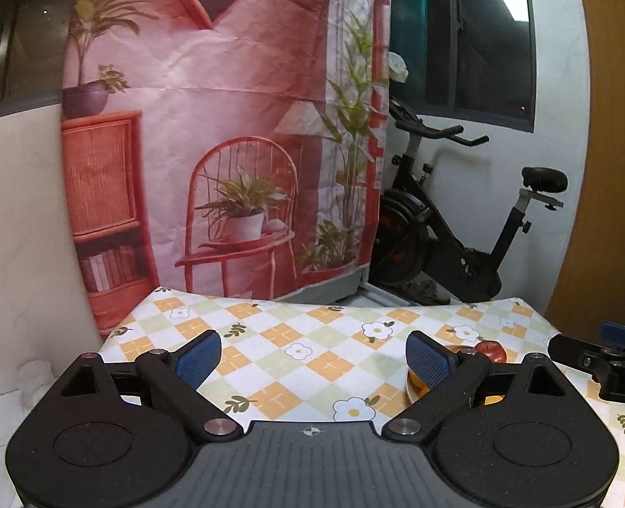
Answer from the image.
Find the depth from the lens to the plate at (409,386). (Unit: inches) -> 15.2
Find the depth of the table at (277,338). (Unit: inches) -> 20.2
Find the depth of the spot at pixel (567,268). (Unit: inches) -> 28.3
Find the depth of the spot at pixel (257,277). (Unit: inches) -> 42.2
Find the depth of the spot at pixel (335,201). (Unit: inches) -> 48.7
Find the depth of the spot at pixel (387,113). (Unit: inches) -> 50.2
